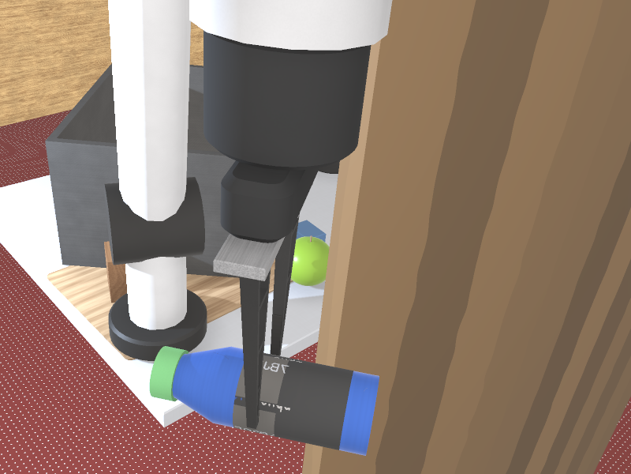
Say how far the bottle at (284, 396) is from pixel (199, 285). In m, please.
0.723

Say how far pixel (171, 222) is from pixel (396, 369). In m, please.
0.367

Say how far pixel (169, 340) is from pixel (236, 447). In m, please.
1.062

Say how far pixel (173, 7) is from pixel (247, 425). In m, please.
0.438

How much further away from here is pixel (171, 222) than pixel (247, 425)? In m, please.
0.460

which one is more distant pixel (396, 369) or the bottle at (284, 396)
pixel (396, 369)

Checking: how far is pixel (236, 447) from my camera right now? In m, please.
1.851

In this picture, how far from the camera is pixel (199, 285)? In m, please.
1.058

